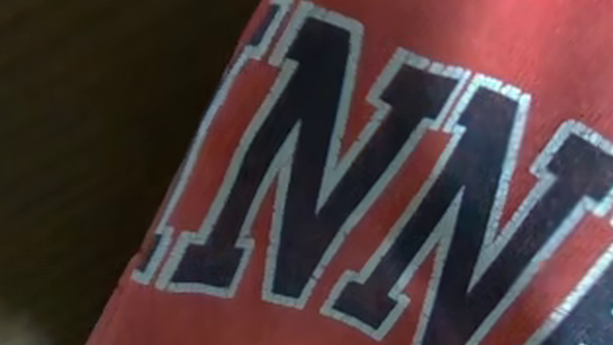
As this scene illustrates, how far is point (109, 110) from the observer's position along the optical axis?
0.118 m

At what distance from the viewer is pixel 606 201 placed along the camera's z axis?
3.81 inches

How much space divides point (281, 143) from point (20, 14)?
53mm

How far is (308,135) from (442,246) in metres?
0.027

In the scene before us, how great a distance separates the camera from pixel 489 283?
97 millimetres

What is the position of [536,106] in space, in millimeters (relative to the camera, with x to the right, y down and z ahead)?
(35, -10, 95)

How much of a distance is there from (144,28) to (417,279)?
0.065 m

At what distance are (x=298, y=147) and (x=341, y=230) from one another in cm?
1.4

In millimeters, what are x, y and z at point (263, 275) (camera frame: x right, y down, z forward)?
(-6, 16, 97)

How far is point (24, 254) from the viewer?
0.393 feet

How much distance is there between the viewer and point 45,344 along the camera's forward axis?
123 mm

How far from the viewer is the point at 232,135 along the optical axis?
0.097 m

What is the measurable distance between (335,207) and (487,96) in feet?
0.093

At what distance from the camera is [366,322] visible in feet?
0.323

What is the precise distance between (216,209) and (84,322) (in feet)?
0.149

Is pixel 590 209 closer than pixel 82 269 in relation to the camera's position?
Yes

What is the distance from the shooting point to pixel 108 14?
116 mm

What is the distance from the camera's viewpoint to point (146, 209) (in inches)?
4.79

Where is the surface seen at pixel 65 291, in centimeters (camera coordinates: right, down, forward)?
(-4.5, 2.3, 12.2)

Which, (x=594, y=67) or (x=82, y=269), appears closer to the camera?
(x=594, y=67)

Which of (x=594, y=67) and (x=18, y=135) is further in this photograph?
(x=18, y=135)
